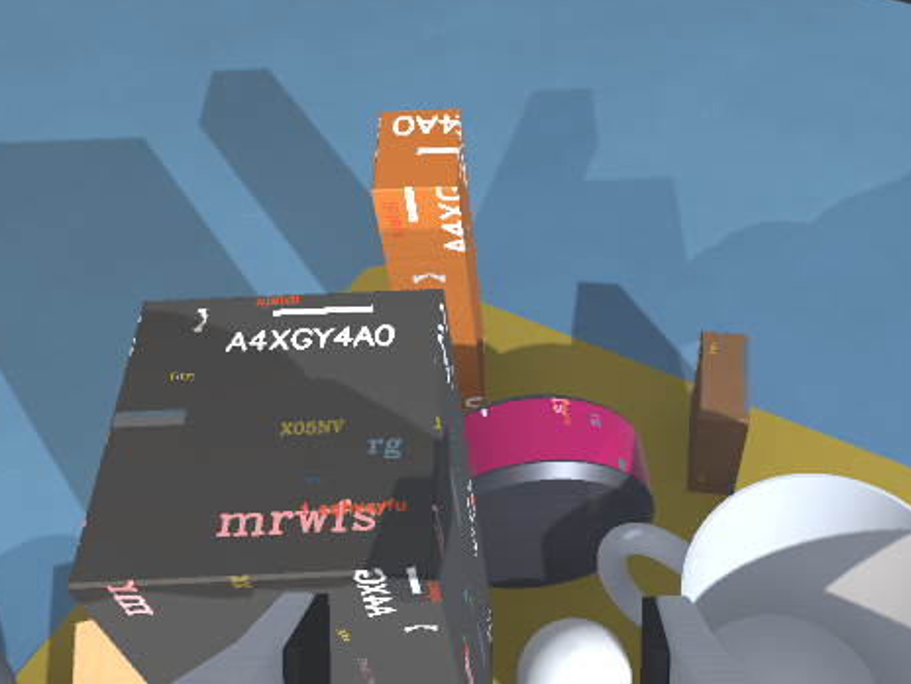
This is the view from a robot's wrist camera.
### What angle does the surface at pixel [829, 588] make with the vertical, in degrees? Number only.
4

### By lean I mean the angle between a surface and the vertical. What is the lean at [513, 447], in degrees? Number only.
81

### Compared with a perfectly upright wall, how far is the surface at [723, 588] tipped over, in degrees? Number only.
4

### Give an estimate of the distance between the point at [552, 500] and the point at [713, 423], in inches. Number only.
3

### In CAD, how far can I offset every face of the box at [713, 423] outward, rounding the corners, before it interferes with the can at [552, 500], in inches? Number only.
1

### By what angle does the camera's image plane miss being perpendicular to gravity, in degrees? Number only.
40

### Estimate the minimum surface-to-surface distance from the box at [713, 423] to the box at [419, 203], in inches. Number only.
4

